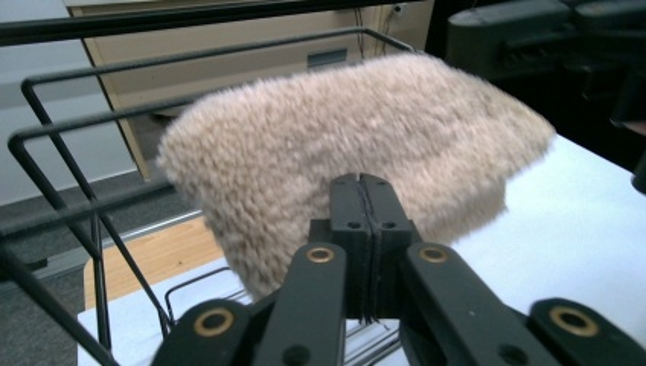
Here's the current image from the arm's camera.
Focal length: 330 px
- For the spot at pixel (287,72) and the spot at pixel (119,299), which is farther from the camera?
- the spot at pixel (287,72)
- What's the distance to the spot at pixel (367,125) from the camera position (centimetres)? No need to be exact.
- 13 cm
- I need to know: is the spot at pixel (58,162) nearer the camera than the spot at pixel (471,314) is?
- no
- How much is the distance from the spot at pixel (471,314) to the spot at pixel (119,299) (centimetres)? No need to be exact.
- 39 cm
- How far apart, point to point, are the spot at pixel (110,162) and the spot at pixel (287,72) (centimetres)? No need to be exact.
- 80 cm
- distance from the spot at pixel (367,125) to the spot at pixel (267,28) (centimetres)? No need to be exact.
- 132 cm
